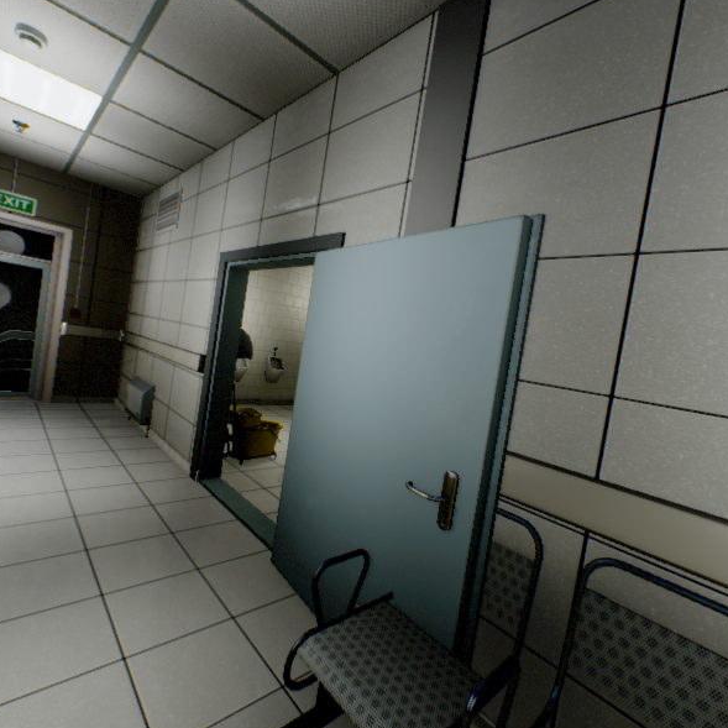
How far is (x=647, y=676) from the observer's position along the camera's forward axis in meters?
1.14

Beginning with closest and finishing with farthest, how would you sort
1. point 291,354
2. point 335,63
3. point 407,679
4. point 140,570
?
point 407,679, point 140,570, point 335,63, point 291,354

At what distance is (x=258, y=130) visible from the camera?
11.4 ft

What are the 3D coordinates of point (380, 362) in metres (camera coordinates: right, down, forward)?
(0.08, -0.01, 1.92)

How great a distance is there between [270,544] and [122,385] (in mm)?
4706

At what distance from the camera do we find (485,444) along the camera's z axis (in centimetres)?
142

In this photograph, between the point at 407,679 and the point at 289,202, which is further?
the point at 289,202

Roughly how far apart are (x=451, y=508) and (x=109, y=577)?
2.04 m

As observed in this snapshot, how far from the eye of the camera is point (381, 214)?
2244 millimetres

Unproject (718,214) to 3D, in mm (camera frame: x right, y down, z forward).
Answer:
(1063, -448, 1172)

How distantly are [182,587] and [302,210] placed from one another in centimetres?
252

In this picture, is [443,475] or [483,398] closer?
[483,398]

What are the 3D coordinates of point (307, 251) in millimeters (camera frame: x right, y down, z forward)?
(-391, -777, 2724)

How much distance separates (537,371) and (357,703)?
1.25 metres

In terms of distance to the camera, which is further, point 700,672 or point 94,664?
point 94,664

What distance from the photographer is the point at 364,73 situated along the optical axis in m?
2.46

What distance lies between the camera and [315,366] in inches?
94.0

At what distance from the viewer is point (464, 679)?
1321 millimetres

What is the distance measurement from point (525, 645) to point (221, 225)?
3966mm

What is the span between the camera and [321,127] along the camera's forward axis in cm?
276

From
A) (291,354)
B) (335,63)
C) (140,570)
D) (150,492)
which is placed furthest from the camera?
(291,354)

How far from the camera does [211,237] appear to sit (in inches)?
160

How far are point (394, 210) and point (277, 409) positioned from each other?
6.32 metres
